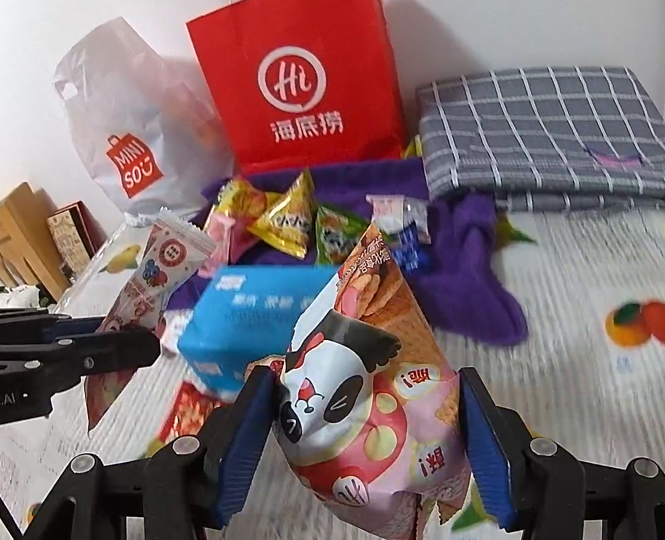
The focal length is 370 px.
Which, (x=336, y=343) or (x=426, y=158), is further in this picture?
(x=426, y=158)

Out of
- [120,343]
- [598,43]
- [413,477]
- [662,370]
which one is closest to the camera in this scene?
[413,477]

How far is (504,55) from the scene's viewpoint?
1.362 feet

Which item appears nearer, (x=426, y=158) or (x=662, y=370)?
(x=662, y=370)

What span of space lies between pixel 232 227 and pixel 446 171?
22.6 centimetres

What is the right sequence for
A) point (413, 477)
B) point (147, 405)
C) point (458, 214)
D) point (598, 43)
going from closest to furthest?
point (413, 477)
point (147, 405)
point (458, 214)
point (598, 43)

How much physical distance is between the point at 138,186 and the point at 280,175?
223 millimetres

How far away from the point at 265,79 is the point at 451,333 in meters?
0.346

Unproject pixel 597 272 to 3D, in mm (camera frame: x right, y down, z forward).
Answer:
(231, 1, 263)

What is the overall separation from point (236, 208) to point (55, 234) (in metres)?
0.756

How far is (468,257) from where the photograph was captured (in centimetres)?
27.7

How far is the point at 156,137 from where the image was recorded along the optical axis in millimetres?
434

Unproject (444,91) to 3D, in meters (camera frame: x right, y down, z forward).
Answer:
(0.144, -0.240, 0.436)

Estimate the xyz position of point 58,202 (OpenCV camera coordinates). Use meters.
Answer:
(-0.746, -0.184, 0.783)

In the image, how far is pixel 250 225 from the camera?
39.1cm

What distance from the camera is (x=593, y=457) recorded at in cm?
16.0

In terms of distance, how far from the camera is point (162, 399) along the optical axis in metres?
0.282

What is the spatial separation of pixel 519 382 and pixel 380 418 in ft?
0.574

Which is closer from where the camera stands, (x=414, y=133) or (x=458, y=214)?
(x=458, y=214)

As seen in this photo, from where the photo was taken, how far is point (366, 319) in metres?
0.096

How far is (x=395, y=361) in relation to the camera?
0.313ft

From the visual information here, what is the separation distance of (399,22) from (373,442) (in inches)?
20.35

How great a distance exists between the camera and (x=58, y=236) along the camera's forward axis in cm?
78.6
